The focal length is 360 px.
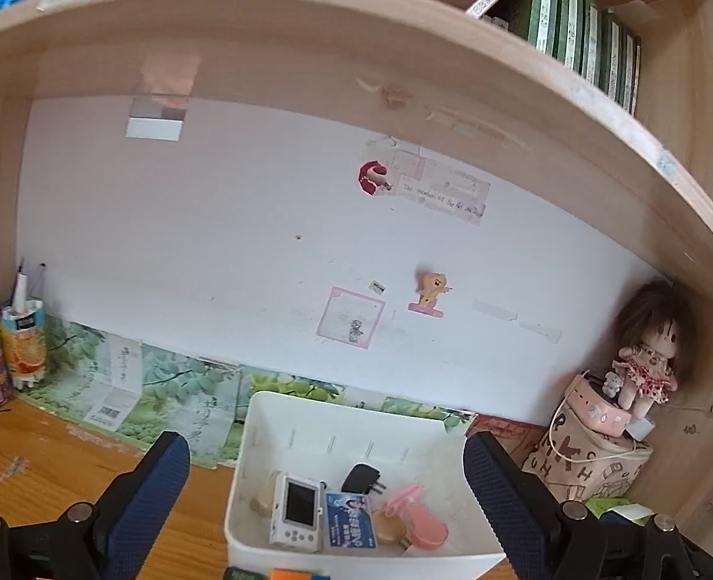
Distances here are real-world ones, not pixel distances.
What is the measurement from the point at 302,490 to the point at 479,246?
0.371m

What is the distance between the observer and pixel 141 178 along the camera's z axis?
15.38 inches

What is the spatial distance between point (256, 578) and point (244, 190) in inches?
16.50

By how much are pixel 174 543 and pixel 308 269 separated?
357 mm

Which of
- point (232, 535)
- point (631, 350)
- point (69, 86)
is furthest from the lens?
point (631, 350)

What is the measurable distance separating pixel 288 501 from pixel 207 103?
18.66 inches

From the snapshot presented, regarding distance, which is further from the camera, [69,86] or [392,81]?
[69,86]

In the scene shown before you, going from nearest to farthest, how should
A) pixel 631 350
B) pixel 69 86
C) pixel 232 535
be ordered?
pixel 232 535
pixel 69 86
pixel 631 350

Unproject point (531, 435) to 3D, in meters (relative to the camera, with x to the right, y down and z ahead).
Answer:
(0.320, 0.247, 0.556)

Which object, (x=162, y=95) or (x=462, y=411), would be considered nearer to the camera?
(x=162, y=95)

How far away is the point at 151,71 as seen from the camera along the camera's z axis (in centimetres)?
29.3

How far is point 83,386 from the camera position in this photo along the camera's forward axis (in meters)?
0.431

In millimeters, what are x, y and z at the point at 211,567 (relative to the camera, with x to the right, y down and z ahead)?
(-141, 275, 261)

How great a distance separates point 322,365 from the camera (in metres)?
0.483

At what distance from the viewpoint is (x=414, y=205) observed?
0.433 metres

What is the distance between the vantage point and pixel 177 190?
15.82 inches

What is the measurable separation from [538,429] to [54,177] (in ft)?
2.911

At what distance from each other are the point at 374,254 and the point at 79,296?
17.01 inches

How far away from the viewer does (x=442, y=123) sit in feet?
1.079

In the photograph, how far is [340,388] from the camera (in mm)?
493

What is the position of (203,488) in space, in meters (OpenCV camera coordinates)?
(-0.182, 0.236, 0.358)

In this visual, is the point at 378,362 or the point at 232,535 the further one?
the point at 378,362

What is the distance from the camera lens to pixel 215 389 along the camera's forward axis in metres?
0.477
